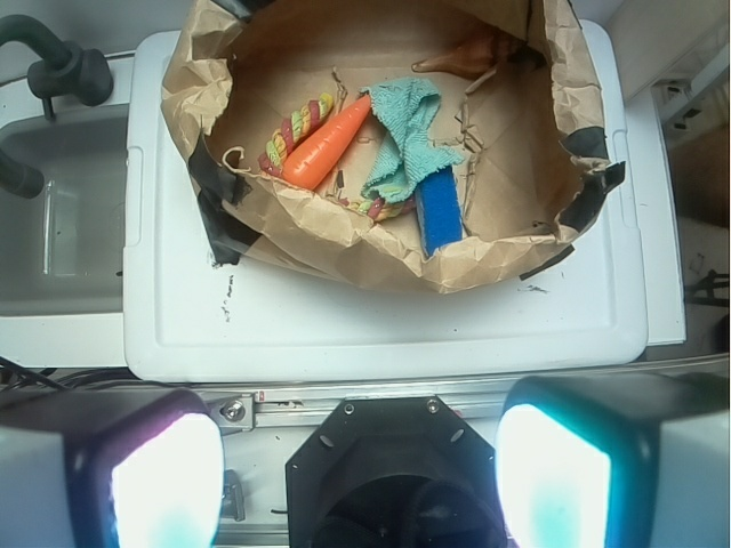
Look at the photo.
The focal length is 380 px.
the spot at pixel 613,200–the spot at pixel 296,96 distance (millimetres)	273
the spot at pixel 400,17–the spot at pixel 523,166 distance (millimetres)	150
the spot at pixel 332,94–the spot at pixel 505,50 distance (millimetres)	137
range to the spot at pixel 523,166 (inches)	11.3
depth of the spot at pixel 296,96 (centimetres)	30.0
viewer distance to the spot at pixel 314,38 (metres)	0.290
